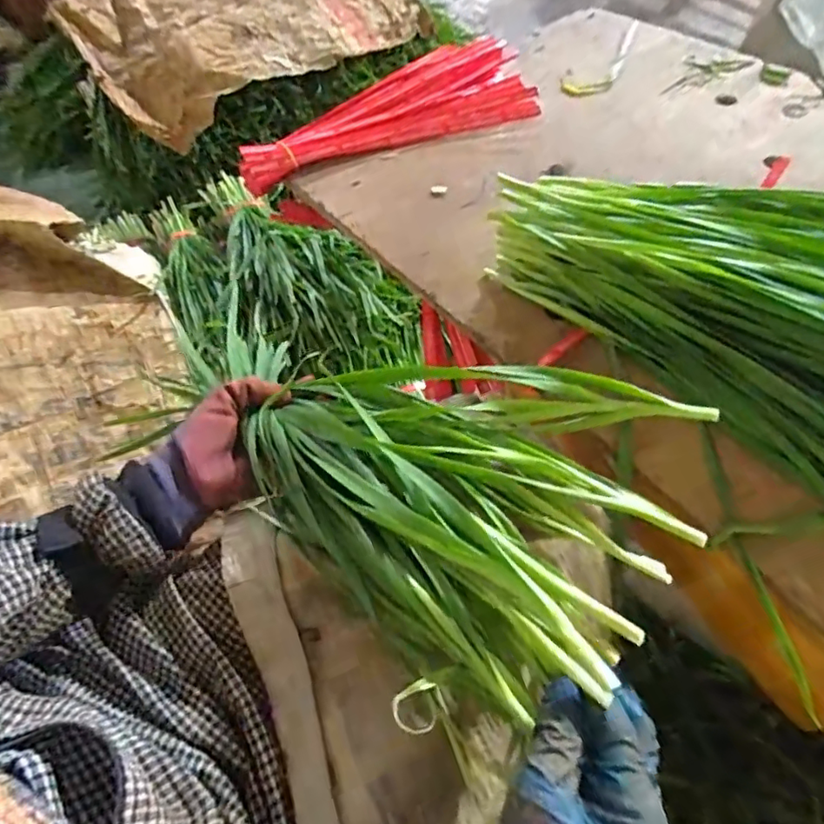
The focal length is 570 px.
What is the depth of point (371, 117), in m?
0.61
